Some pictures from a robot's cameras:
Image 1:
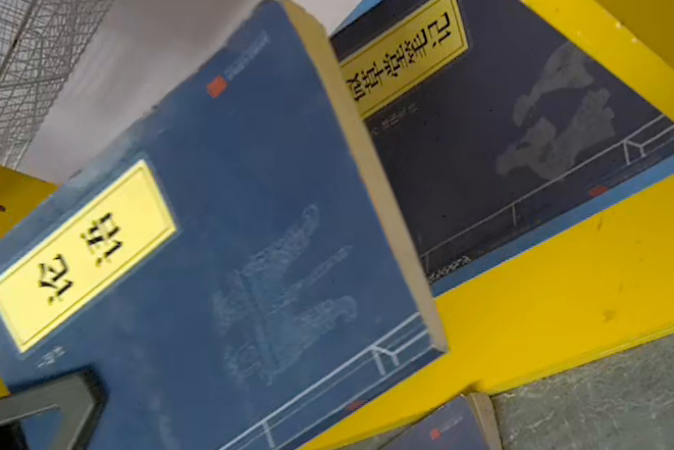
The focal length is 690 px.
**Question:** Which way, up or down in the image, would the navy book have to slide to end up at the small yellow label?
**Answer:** Down

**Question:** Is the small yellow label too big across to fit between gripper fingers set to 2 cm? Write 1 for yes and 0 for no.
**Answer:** 1

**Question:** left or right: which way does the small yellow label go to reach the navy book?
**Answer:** Right

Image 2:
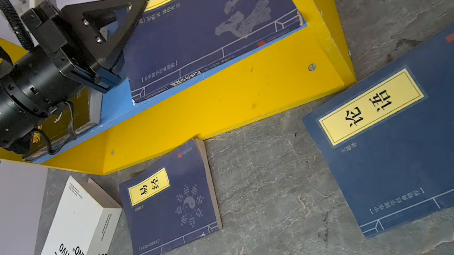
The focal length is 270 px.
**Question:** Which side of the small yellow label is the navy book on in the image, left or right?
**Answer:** Left

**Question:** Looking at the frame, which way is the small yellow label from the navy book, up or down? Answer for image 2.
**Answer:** Down

